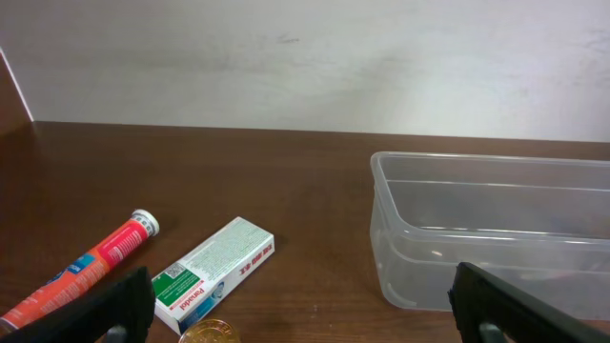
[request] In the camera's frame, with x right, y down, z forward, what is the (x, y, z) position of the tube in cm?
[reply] (-20.1, 9.1, 27.6)
